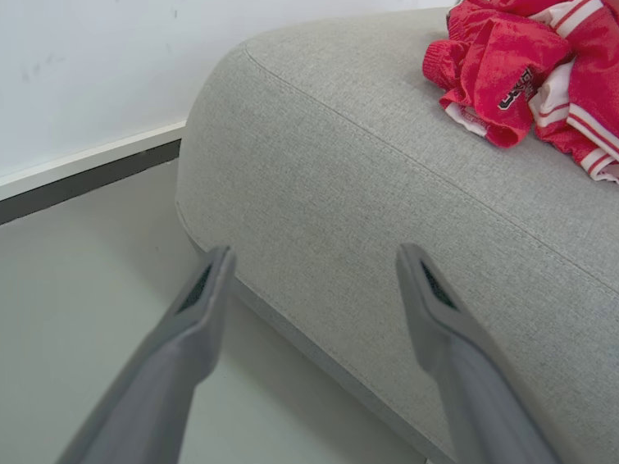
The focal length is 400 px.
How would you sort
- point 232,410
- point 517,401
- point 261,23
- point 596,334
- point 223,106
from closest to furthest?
point 517,401 < point 596,334 < point 223,106 < point 232,410 < point 261,23

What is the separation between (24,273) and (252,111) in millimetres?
367

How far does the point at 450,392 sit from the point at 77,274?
541 millimetres

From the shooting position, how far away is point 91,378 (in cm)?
42.6

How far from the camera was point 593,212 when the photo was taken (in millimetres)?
296

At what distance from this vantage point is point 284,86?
1.130 ft

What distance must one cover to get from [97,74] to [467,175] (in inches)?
18.81

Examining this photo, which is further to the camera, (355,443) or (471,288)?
(355,443)

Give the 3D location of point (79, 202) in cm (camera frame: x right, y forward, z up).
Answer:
(-34.8, 59.3, 4.4)

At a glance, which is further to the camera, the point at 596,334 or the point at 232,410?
the point at 232,410

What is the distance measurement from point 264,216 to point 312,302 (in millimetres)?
95

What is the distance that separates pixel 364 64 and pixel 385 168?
113mm

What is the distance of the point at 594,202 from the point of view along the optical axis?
30.1 centimetres

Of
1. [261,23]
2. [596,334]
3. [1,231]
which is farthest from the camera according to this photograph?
[261,23]

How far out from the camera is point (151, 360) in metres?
0.074

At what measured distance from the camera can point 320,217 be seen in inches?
13.42

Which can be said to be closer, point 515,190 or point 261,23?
point 515,190

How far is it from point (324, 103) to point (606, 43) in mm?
219

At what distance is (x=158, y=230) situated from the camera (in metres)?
0.604

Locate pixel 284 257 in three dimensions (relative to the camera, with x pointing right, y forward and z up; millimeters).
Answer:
(-24, 380, -24)

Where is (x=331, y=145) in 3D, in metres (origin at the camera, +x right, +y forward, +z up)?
(0.018, 0.327, 0.071)

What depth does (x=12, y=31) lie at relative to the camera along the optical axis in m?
0.400

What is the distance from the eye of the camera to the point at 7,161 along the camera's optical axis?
1.585 ft
